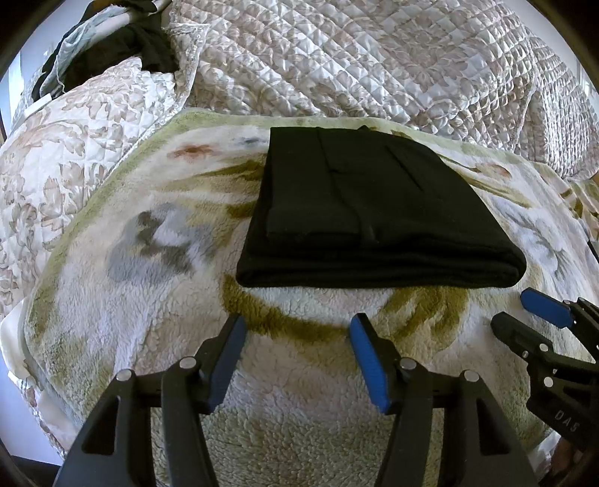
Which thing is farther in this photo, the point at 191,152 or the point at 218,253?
the point at 191,152

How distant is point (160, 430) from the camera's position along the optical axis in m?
0.075

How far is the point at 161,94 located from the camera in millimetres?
289

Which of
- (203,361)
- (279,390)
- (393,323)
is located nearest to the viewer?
(203,361)

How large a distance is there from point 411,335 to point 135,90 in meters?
0.465

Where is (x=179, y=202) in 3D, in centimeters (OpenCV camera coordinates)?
(-10.6, -5.0, 18.5)

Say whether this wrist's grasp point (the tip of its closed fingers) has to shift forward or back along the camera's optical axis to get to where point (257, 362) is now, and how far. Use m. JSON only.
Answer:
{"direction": "back", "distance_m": 0.025}

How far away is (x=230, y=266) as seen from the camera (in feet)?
0.485

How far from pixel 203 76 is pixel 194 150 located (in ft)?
0.753

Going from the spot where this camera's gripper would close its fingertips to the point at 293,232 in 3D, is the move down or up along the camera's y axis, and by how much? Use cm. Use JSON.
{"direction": "up", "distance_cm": 4.7}

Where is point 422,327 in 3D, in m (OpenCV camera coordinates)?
(0.072, 0.040, 0.113)

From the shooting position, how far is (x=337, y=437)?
7.9cm

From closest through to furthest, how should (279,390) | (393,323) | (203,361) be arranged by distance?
(203,361) → (279,390) → (393,323)

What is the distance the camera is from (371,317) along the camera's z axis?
0.400 feet

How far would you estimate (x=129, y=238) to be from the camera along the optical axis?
15.5 centimetres

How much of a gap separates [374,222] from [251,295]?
82 millimetres

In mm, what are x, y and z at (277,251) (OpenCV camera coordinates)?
(-11, -3, 129)

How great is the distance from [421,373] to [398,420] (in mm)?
24

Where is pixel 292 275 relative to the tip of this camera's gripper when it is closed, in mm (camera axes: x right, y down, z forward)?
(-2, -24, 3)

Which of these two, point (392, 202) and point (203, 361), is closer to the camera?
point (203, 361)

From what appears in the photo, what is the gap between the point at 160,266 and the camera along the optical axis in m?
0.138

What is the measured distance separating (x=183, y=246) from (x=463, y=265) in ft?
0.622

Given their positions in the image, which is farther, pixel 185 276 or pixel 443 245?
pixel 185 276

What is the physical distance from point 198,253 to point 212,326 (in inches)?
2.24

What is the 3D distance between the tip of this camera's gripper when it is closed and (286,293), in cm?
1.5

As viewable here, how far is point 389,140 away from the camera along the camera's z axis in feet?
0.686

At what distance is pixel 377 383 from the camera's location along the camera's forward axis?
0.071m
